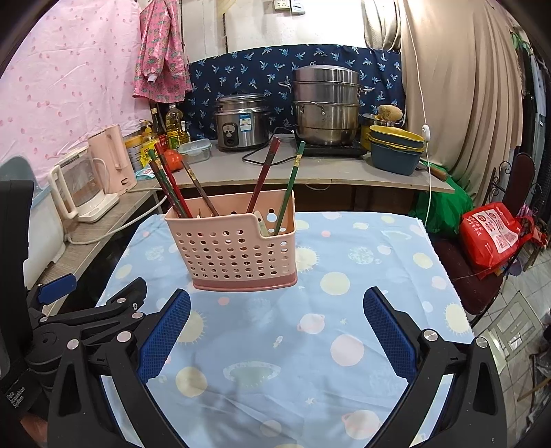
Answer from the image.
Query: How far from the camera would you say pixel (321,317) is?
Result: 11.6 in
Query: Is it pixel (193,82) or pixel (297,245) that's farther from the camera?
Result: pixel (193,82)
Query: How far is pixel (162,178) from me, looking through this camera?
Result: 11.4 in
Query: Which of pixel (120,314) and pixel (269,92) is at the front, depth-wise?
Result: pixel (120,314)
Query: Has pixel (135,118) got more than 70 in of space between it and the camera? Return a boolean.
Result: false
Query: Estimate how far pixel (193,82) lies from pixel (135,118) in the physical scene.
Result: 15.0 in
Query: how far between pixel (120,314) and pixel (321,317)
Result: 10.5 in
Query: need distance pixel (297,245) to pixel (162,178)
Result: 11.1 in
